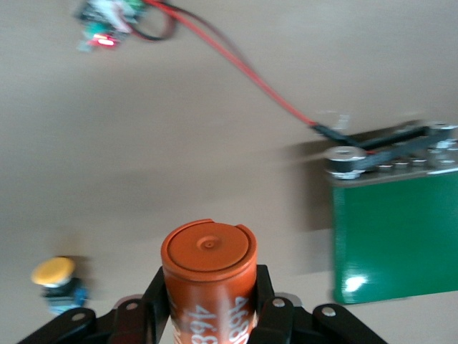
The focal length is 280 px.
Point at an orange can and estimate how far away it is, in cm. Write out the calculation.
Location: (209, 256)
Endpoints: (165, 281), (255, 281)
Size in the image = 255 - 165 = 90 px
Actual size ≈ 4.1 cm
Distance = focal length × actual size / size in the image = 280 × 4.1 / 90 = 12.8 cm
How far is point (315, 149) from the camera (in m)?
0.29
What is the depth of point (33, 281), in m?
0.36
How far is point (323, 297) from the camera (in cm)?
39.3
